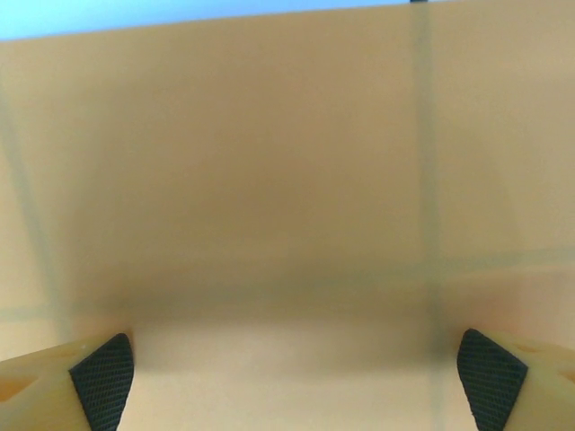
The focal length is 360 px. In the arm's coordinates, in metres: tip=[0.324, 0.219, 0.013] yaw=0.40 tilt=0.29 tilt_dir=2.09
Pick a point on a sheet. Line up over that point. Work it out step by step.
Sheet: at (287, 180)
Spot straight below the gripper: (295, 342)
Error right in the image ~ -0.002 m
Error up in the image ~ 0.045 m
Image right, in the arm's axes = (cos(yaw), sin(yaw)) = (cos(0.40), sin(0.40)) = (0.921, 0.389)
Image up, in the arm's axes = (-sin(yaw), cos(yaw)) = (-0.389, 0.921)
Move = error right * image right + error up * image up = -0.002 * (0.921, 0.389) + 0.045 * (-0.389, 0.921) = (-0.019, 0.041) m
Goal = tip + move = (0.324, 0.219) + (-0.019, 0.041) = (0.305, 0.260) m
Distance to move = sqrt((-0.019)**2 + 0.041**2) = 0.045 m
Lined up to begin with (within 0.02 m)? 0.045 >= 0.02, so no
